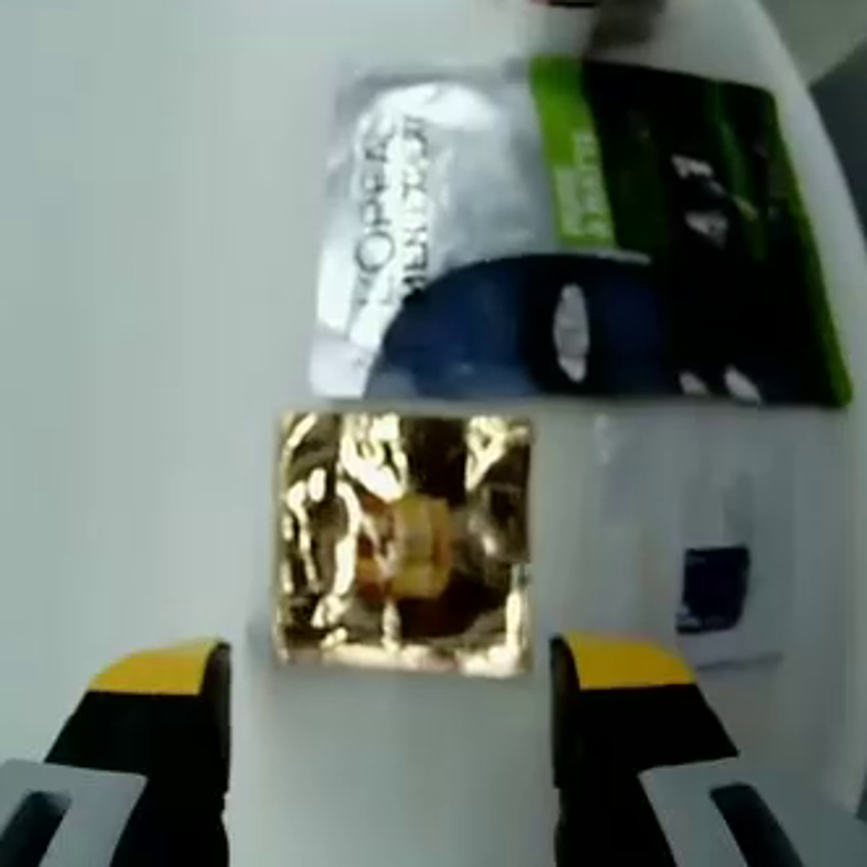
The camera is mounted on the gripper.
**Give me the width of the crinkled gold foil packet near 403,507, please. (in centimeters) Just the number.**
6.0

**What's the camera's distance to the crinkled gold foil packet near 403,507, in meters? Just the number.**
0.133

